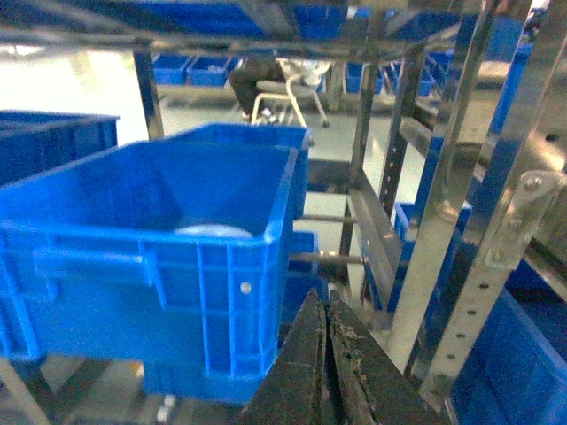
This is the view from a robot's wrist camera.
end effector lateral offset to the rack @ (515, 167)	21.7 centimeters right
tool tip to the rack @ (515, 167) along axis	26.7 centimeters
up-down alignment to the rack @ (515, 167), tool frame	6.5 centimeters down
